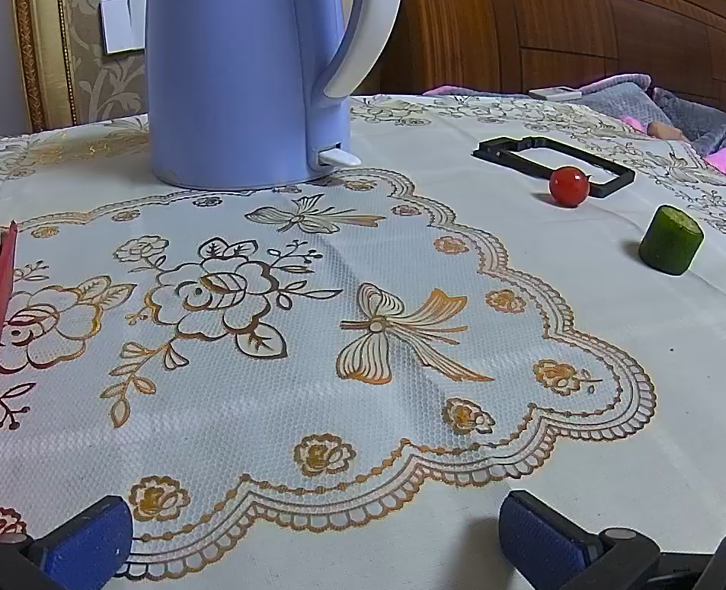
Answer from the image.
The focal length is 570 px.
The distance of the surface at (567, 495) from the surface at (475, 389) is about 55 millimetres.
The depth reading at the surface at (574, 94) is 1109 millimetres.
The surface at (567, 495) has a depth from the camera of 162 millimetres.
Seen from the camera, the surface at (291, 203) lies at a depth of 348 millimetres.
